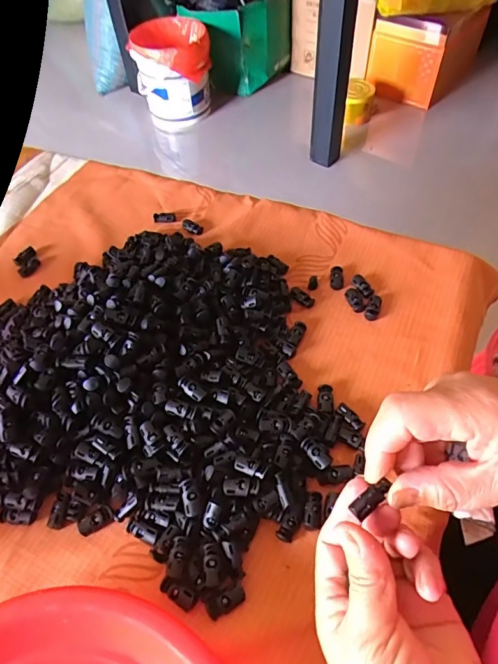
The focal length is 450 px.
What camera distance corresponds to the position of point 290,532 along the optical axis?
332mm

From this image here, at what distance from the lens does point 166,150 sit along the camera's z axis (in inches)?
66.18

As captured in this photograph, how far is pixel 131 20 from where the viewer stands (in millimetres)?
1595

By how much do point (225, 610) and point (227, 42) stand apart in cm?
167.4

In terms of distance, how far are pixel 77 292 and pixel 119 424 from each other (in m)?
0.16

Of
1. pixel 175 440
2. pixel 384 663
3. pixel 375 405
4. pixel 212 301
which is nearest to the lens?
pixel 384 663

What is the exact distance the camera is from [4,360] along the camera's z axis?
0.39m

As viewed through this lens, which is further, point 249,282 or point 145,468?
point 249,282

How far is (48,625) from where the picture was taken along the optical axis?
28.5 centimetres

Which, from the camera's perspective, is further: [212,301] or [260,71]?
[260,71]

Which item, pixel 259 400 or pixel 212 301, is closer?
pixel 259 400

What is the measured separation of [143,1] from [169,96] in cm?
34.9

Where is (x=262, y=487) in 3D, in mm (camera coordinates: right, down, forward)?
(11, 119, 342)

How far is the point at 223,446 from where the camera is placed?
0.36m

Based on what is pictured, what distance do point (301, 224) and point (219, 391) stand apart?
0.839 ft

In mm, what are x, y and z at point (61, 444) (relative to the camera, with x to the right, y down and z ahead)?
(-152, 91, 361)

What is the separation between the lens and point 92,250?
1.767ft

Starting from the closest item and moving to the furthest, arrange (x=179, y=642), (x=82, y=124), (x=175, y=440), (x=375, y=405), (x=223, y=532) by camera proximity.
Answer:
(x=179, y=642)
(x=223, y=532)
(x=175, y=440)
(x=375, y=405)
(x=82, y=124)

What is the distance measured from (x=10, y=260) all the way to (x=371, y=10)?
1.46m

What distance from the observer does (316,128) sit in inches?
54.46

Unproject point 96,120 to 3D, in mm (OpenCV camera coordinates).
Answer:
(-625, -869, 1829)

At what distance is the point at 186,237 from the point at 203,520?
0.33 metres

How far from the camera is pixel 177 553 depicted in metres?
0.32
